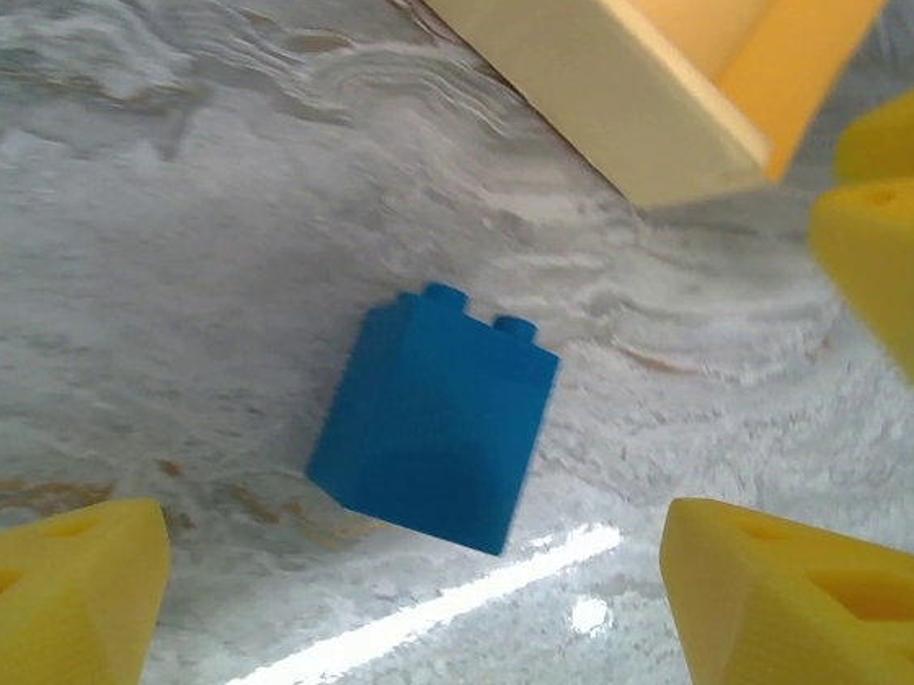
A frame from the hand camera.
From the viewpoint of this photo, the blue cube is 4 in away.
